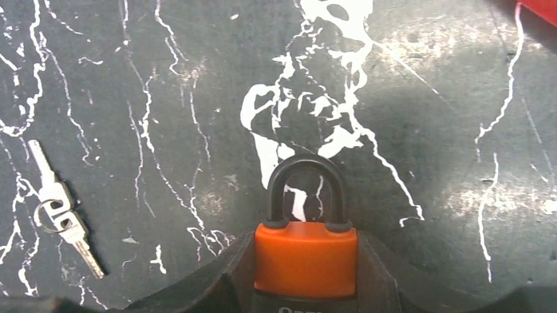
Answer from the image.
### Which piece, left or right, would the black shackle at (301,161) land in if the picture were sliced top to bottom at a point between the key at (69,221) and the black shackle at (301,161)?
Right

### With only the camera's flash lighting them and equally reflective surfaces, which should I tell someone will look brighter, the key at (69,221) or the padlock at (306,251)?
The padlock

### If the key at (69,221) were nudged slightly rightward in the image, would it get farther sideways from the black shackle at (301,161)?
No

### With only the camera's flash lighting them and equally reflective surfaces, which should I tell someone will look brighter, the key at (69,221) or the padlock at (306,251)?
The padlock

